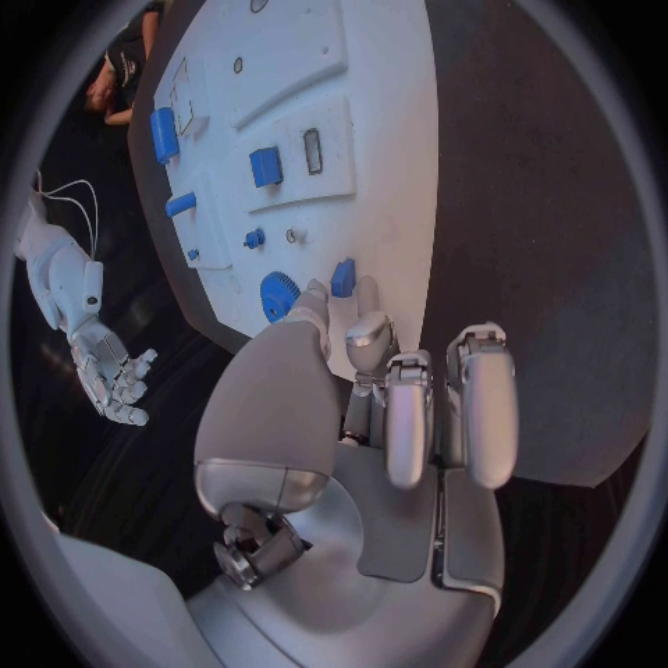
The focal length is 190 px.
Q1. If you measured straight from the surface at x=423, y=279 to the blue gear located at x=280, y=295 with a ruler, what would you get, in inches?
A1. Roughly 5.4 inches.

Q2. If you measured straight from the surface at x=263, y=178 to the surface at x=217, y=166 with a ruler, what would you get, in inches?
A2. Roughly 4.2 inches.

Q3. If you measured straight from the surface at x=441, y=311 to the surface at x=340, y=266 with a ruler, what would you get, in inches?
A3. Roughly 3.2 inches.

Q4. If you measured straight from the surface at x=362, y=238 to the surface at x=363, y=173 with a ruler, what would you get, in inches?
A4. Roughly 1.5 inches.

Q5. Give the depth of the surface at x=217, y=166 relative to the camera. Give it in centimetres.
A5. Approximately 15.1 centimetres.

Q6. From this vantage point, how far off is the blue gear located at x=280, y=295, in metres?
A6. That's 0.189 metres.

